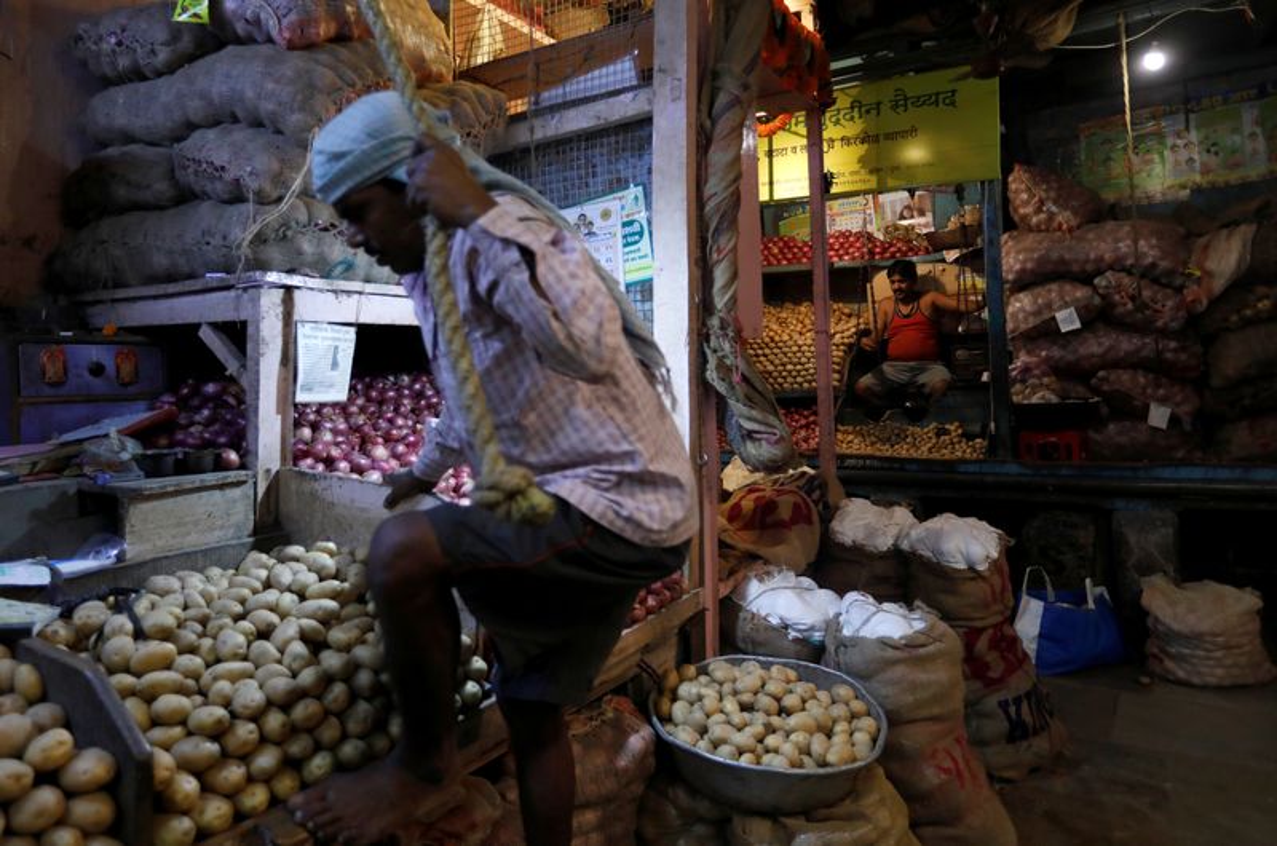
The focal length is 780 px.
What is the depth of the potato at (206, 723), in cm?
186.2
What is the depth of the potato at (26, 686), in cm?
178.0
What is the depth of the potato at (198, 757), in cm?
180.2
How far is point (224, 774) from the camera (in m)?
1.821
